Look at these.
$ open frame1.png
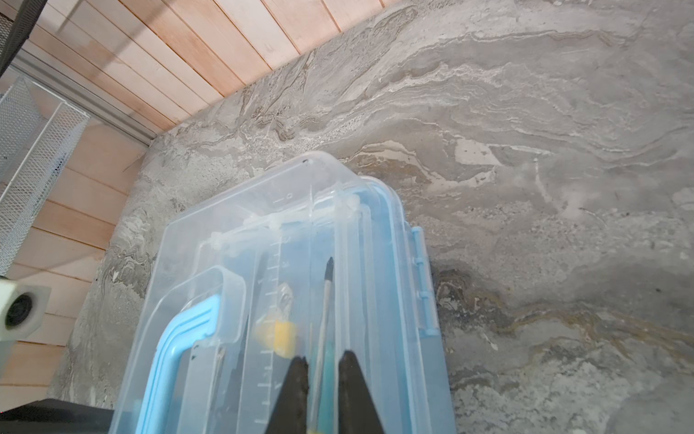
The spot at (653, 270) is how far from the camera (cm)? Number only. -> 16.9
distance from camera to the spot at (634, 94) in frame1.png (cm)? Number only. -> 20.0
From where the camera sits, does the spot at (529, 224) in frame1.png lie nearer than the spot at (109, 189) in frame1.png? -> yes
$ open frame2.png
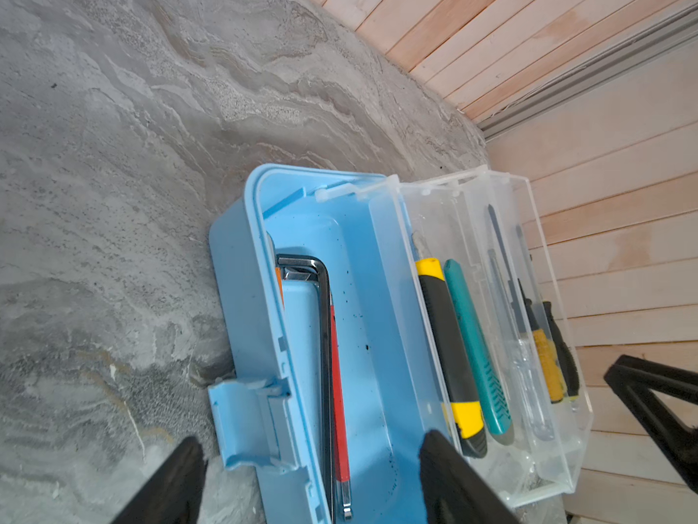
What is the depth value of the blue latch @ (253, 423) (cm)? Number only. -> 19.1
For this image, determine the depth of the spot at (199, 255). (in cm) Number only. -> 21.9
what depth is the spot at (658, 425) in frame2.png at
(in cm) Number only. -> 27.5
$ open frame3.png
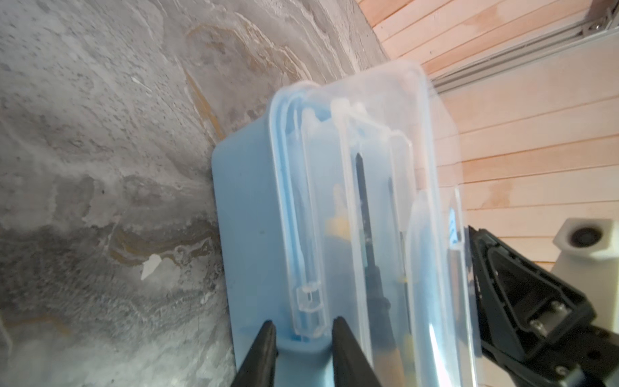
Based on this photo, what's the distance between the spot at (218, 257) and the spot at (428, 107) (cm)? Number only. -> 14.2
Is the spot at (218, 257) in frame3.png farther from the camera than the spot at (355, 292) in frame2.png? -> no
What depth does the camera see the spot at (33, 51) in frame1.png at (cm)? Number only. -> 52.1
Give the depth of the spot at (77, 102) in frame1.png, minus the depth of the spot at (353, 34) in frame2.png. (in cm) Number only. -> 13.7
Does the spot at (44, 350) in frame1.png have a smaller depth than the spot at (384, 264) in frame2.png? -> no
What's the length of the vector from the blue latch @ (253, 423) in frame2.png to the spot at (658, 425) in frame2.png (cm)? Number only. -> 30.0
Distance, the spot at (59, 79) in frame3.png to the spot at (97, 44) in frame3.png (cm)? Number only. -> 2.6
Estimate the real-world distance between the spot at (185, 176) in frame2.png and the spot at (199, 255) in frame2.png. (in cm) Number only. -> 5.4
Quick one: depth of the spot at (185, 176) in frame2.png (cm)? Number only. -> 22.3
